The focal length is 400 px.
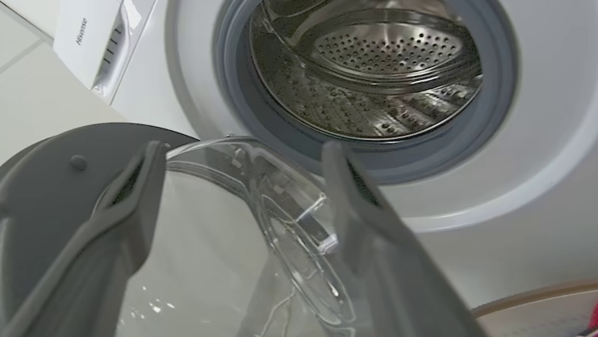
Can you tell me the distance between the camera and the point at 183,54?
50.9 cm

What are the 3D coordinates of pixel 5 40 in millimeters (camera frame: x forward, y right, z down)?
(1262, -1059, -460)

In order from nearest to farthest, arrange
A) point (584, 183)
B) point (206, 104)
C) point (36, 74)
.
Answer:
point (584, 183) → point (206, 104) → point (36, 74)

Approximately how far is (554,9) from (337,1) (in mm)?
463

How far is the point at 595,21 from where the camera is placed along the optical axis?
0.360m

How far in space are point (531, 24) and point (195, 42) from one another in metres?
0.360

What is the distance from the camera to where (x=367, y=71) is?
871mm

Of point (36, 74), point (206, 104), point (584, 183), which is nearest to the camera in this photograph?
point (584, 183)

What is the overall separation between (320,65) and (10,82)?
1061mm

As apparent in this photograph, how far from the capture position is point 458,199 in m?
0.568

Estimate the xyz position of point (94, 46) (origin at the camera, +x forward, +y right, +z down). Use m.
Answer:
(0.527, -0.295, -0.175)

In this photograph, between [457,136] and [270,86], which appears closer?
[457,136]

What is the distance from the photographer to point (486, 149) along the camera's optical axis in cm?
49.8

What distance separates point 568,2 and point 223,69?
1.198 ft

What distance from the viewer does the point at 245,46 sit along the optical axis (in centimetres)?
49.8

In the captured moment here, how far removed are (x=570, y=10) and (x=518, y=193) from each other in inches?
9.05

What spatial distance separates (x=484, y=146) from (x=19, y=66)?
1427 mm

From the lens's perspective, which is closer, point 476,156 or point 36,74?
point 476,156

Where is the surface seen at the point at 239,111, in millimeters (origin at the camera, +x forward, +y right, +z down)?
(565, -87, -83)

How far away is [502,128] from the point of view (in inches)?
18.64

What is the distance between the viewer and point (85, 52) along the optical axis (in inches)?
21.39

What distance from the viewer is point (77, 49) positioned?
1.797 ft

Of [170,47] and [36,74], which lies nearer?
[170,47]
